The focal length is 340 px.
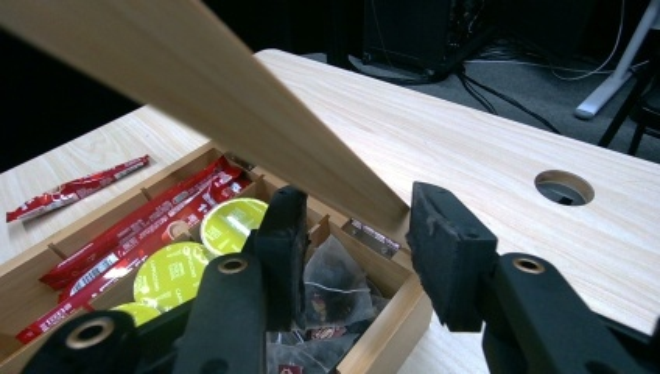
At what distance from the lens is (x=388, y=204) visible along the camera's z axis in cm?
9.3

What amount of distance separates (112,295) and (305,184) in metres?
0.206

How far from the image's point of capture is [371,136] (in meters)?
0.416

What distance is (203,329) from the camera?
0.051m

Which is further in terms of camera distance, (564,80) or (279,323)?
(564,80)

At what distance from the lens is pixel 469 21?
1761mm

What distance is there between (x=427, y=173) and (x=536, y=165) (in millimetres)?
113

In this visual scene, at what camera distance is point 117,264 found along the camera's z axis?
0.221 metres

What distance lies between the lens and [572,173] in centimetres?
33.9

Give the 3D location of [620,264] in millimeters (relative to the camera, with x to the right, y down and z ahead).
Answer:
(229, 61, 264)

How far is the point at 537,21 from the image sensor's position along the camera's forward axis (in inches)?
62.32

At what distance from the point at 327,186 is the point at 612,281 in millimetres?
292

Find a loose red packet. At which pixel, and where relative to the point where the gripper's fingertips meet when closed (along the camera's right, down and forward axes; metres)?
(73, 189), offset (-0.298, -0.003, 0.268)

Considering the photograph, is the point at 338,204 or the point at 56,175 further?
the point at 56,175

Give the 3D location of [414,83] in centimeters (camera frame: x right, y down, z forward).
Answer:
(44.6, -53.9, 176.4)

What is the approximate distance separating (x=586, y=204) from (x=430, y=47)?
149.0 centimetres

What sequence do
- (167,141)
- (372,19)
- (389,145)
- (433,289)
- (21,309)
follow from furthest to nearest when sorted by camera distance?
(372,19) → (167,141) → (389,145) → (21,309) → (433,289)

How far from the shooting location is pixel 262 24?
4.830ft
